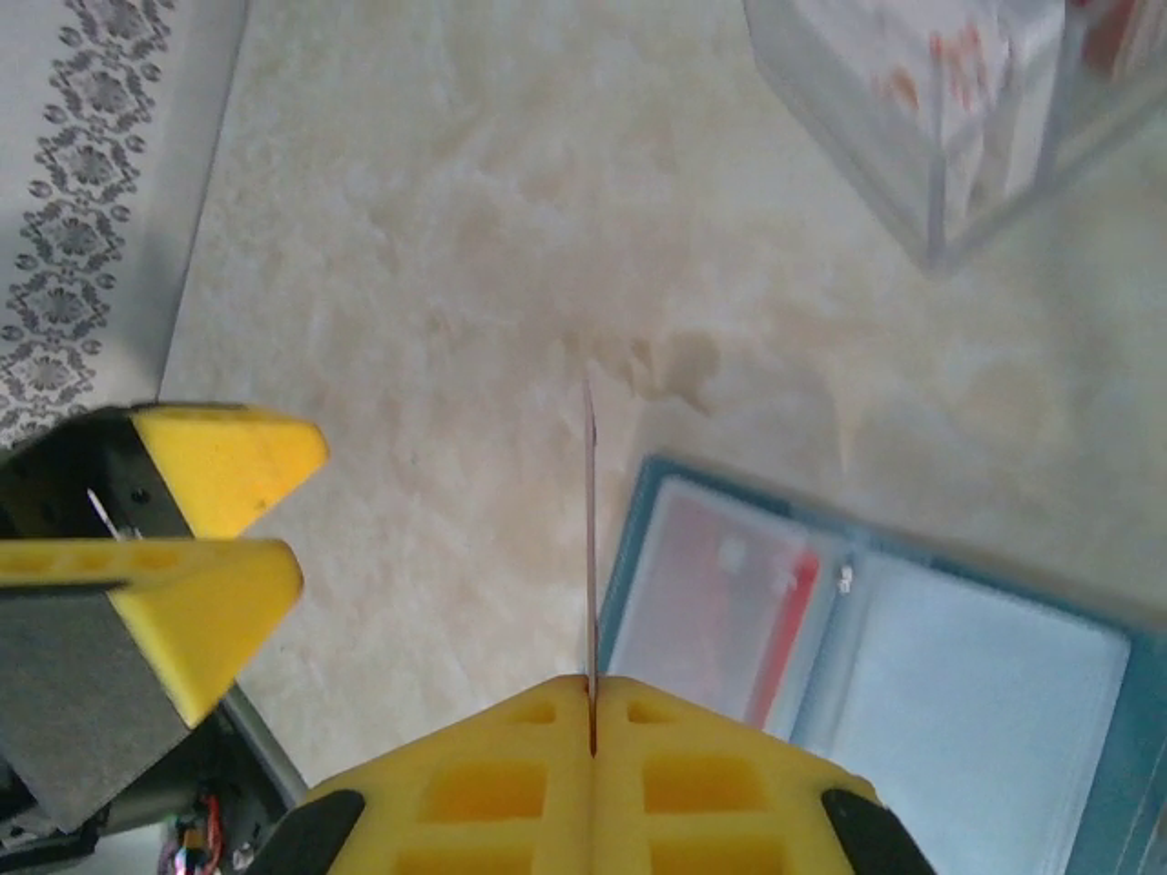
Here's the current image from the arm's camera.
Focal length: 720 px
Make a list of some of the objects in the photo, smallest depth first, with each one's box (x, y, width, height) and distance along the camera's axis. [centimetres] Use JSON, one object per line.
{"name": "clear plastic box", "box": [600, 458, 567, 417], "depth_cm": 16.7}
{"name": "clear plastic box", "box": [746, 0, 421, 266], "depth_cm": 17.2}
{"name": "white patterned cloth", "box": [0, 0, 244, 445], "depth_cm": 58.3}

